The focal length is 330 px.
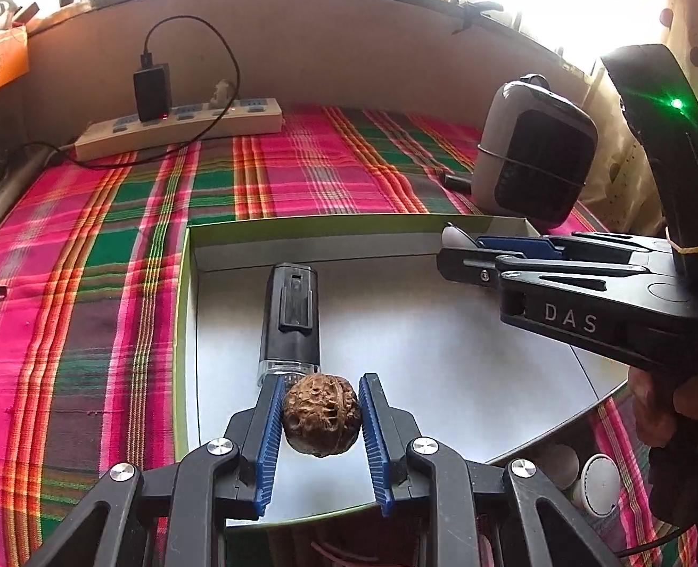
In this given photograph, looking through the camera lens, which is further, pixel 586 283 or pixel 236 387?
pixel 236 387

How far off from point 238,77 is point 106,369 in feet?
1.331

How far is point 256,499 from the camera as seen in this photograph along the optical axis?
0.197ft

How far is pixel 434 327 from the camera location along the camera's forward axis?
0.186m

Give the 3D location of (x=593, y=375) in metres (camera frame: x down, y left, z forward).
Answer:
(0.059, -0.169, 0.172)

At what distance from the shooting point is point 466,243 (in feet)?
0.575

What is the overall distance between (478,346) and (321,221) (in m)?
0.117

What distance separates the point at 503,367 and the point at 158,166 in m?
0.341

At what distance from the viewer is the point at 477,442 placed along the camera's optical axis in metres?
0.141

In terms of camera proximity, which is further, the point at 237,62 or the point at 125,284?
the point at 237,62

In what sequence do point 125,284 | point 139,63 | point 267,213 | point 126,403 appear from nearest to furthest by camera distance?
point 126,403 < point 125,284 < point 267,213 < point 139,63

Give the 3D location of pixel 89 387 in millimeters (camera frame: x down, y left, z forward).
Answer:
(52, 131, 122)

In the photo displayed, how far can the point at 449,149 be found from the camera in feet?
1.346

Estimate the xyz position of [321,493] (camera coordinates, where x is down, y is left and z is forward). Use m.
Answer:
(0.086, 0.010, 0.115)

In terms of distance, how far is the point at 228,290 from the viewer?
0.178 meters

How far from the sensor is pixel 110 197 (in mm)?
228

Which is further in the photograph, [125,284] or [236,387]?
[125,284]

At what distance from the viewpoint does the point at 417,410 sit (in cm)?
14.8

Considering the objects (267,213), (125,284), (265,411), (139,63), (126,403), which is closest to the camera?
(265,411)

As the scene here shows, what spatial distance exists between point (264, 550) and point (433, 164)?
1.245 ft

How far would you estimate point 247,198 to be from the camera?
0.245m

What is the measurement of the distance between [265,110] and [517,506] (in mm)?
403

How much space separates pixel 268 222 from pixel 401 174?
182 millimetres
